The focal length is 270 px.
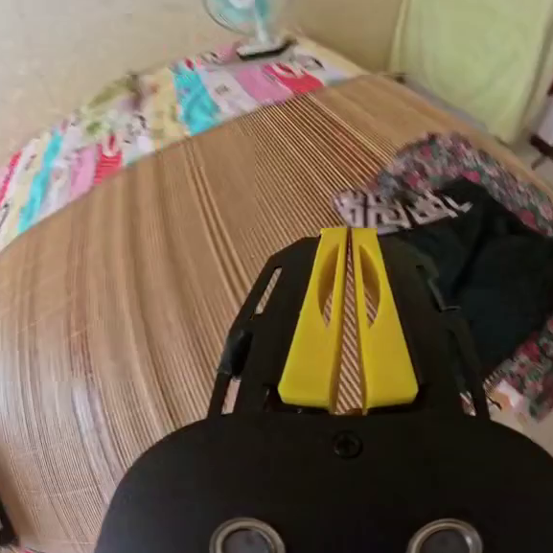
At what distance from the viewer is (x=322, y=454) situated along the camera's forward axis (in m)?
0.05

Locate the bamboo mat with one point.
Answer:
(126, 266)

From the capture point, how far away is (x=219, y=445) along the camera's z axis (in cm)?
5.3

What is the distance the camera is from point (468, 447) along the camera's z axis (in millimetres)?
40

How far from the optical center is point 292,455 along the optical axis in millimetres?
49

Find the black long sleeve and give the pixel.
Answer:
(491, 271)

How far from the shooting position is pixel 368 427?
0.05m

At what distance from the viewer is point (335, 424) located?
0.05 m

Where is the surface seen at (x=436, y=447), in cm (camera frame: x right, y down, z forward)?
(2.9, 3.6, 4.2)

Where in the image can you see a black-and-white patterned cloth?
(400,209)

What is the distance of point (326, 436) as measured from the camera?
0.05 m

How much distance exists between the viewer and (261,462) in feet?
0.16
